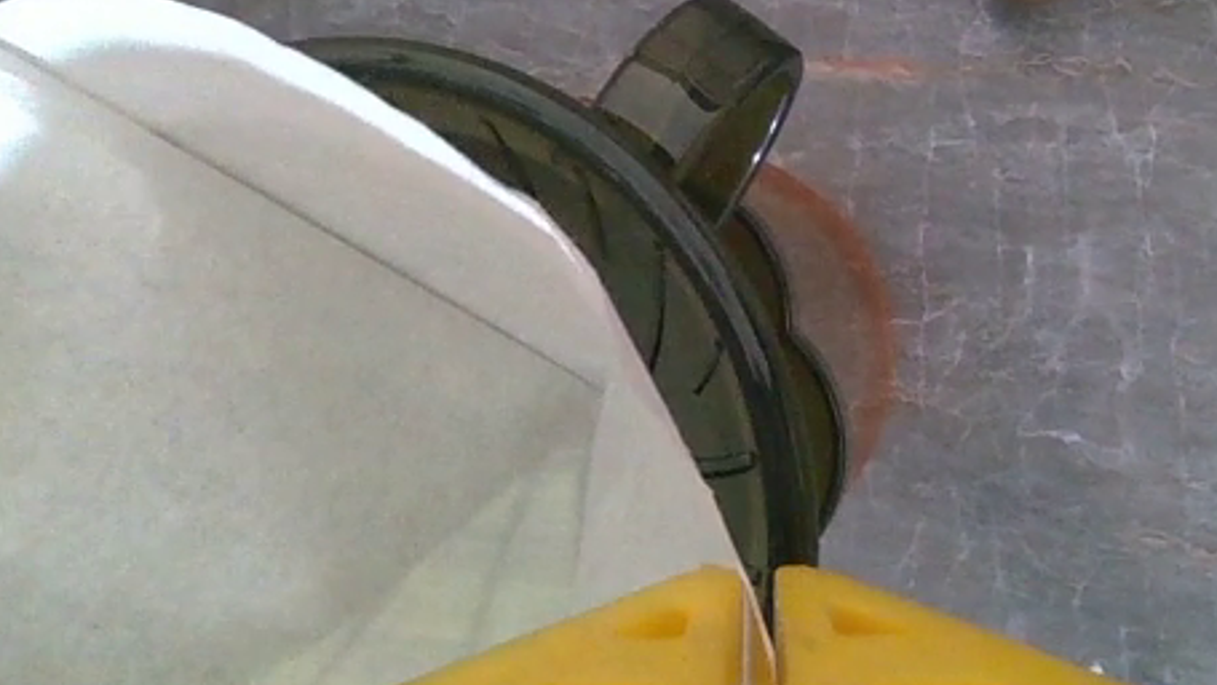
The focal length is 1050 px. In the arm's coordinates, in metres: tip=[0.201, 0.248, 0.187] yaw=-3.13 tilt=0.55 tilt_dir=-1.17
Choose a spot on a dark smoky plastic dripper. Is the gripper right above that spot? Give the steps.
Dark smoky plastic dripper: at (696, 298)
Going straight down, the gripper lands at: (794, 571)
Error right in the image ≈ -0.010 m
Error up in the image ≈ 0.029 m
Image right, in the arm's axes = (cos(yaw), sin(yaw)) = (cos(-3.13), sin(-3.13)) = (-1.000, -0.012)
Image up, in the arm's axes = (-sin(yaw), cos(yaw)) = (0.012, -1.000)
Move = error right × image right + error up × image up = -0.010 × (-1.000, -0.012) + 0.029 × (0.012, -1.000) = (0.010, -0.029) m
Target = tip + move = (0.201, 0.248) + (0.010, -0.029) = (0.211, 0.219) m
Length of the move = √(0.010² + (-0.029)²) = 0.031 m
Lined up (within 0.02 m)? 0.031 ≥ 0.02, so no
